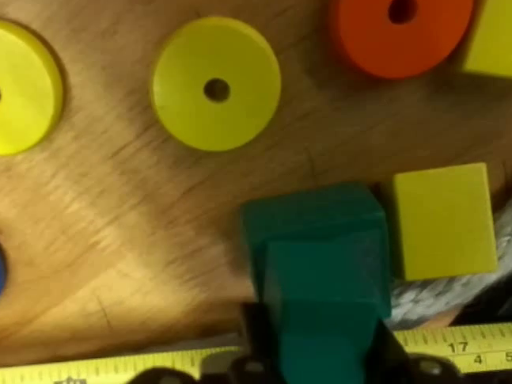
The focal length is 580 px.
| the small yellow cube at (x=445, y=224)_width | 2.8 centimetres |
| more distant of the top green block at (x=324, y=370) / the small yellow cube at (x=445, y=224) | the small yellow cube |
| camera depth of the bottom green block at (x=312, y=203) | 17.7 centimetres |
